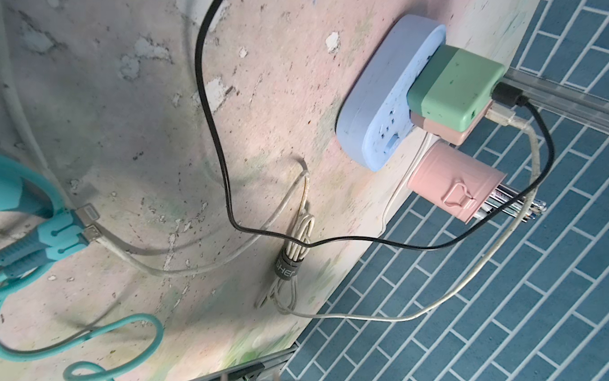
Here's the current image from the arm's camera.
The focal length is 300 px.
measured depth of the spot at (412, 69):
24.4 cm
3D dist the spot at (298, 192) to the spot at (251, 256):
6.8 cm
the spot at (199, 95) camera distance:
12.7 cm
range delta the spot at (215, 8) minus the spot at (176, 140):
-2.6 cm
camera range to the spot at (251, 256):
26.5 cm
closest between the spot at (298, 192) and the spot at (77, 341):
the spot at (77, 341)
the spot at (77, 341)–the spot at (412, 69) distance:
27.5 cm
